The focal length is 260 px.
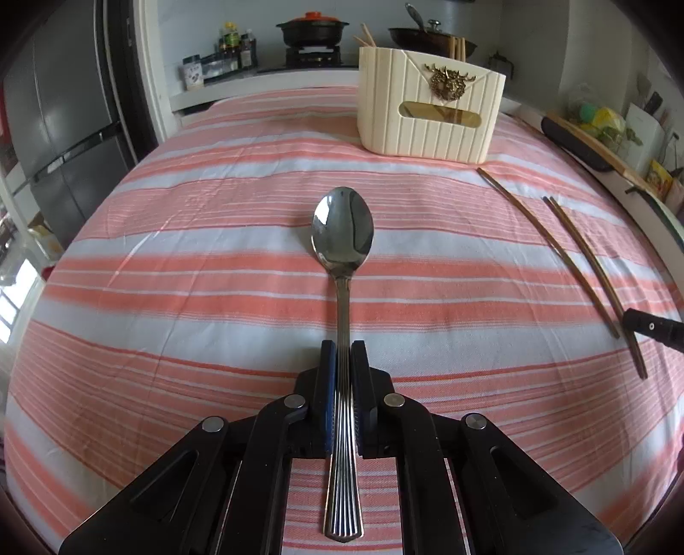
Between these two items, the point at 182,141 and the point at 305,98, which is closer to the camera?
the point at 182,141

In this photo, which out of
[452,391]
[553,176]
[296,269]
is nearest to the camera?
[452,391]

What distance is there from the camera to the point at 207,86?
51.0cm

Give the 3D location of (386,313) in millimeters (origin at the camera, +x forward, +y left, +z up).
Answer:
(141, -25, -17)

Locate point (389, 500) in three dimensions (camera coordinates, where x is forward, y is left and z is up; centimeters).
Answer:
(8.0, -2.1, -9.0)

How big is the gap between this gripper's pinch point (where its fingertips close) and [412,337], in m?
0.039

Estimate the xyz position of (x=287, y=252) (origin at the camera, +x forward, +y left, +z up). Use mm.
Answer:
(169, 34, 20)

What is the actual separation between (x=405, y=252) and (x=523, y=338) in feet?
0.311

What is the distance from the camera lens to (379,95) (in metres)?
0.218

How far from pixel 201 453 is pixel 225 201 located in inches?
8.12

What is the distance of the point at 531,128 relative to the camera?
1.612 feet

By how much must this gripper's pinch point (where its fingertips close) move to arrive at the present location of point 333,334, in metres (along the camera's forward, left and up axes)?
(0.002, 0.003, 0.009)

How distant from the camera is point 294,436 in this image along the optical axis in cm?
6.6

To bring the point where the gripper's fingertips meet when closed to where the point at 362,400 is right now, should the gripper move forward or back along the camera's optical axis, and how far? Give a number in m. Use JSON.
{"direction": "back", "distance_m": 0.054}

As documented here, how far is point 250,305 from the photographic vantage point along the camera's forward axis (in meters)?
0.143

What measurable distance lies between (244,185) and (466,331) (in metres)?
0.216

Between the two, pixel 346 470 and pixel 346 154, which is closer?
pixel 346 470

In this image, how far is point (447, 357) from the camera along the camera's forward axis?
0.123 metres

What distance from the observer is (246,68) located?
763 mm

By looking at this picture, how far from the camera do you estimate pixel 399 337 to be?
131 millimetres

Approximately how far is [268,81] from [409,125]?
50.9cm

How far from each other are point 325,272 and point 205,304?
0.248ft

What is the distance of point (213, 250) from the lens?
6.69 inches

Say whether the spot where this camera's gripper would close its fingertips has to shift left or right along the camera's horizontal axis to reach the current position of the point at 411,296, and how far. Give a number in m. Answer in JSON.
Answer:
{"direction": "right", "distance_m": 0.041}

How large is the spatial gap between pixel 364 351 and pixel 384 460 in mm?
50

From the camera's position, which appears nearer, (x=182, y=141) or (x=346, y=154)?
(x=346, y=154)

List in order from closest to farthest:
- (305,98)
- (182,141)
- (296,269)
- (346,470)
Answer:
(346,470) < (296,269) < (182,141) < (305,98)
